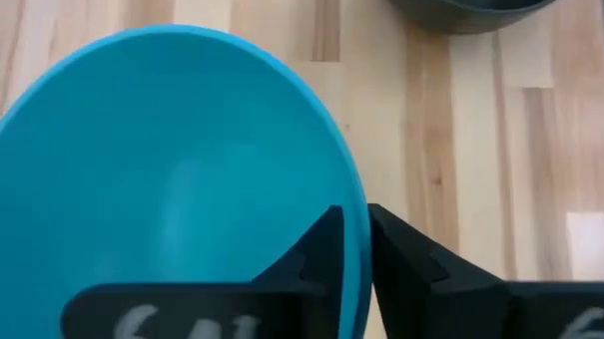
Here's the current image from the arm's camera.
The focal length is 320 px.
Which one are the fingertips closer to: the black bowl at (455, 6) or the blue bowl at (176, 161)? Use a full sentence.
Between the black bowl at (455, 6) and the blue bowl at (176, 161), the closer to the fingers is the blue bowl.
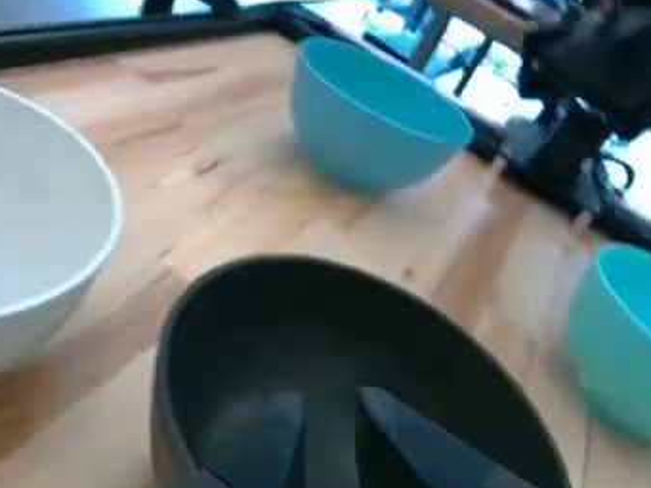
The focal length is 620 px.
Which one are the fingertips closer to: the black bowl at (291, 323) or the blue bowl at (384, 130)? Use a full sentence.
Between the black bowl at (291, 323) and the blue bowl at (384, 130), the closer to the fingers is the black bowl.
